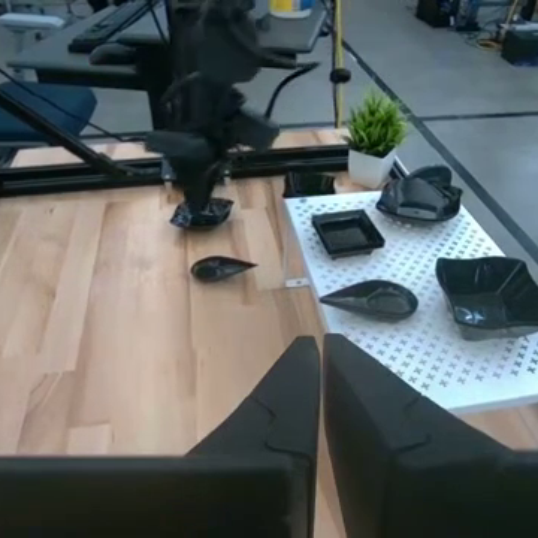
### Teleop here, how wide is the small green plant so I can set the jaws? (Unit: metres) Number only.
0.101

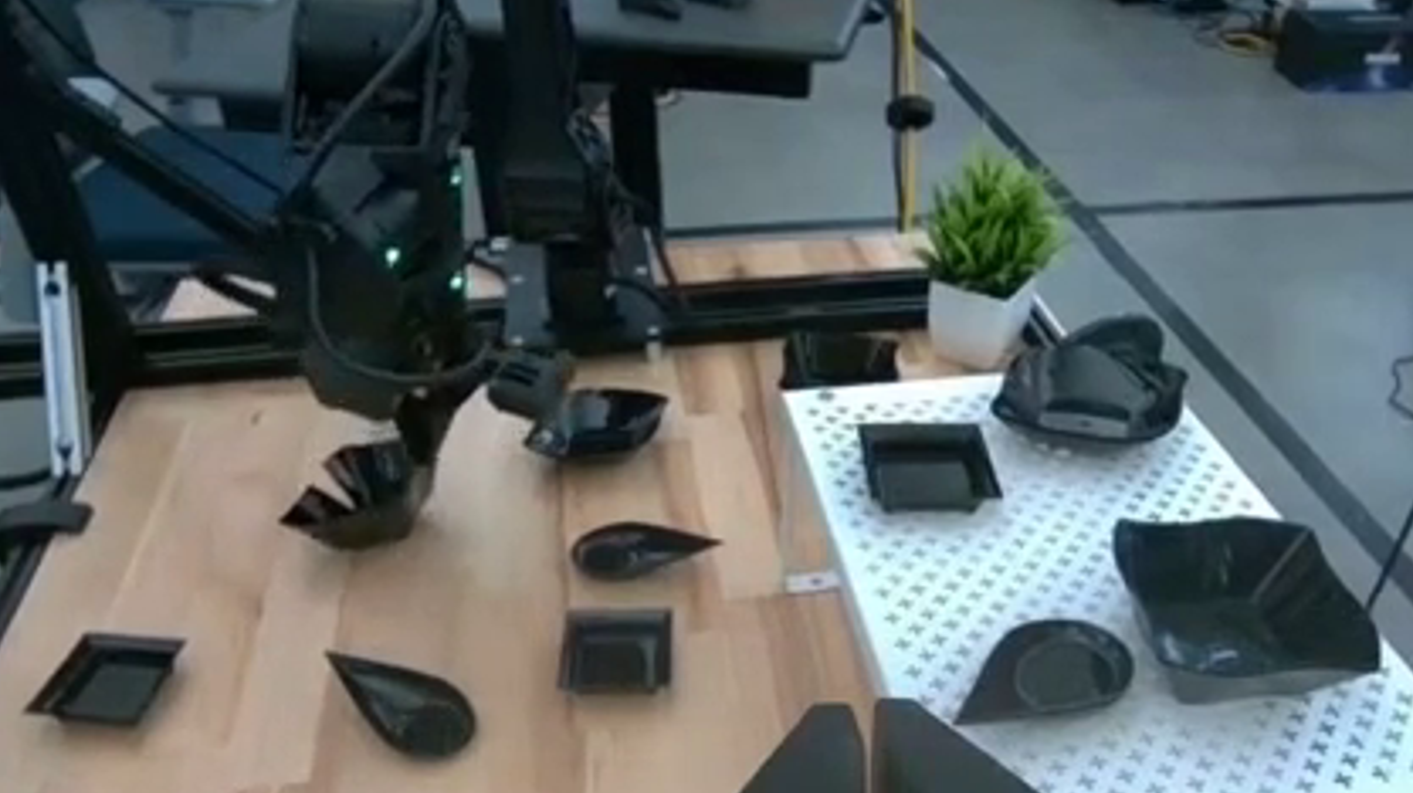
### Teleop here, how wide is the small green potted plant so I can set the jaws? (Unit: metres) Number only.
0.084

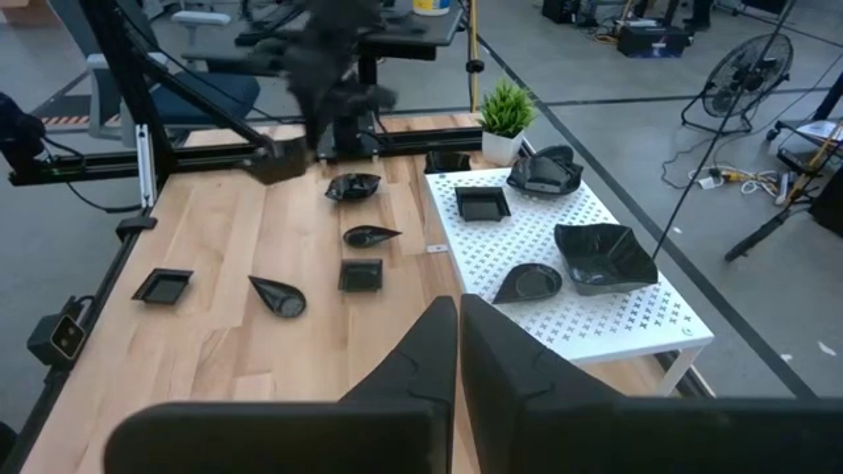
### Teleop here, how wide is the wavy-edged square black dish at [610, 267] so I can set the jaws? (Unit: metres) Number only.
0.083

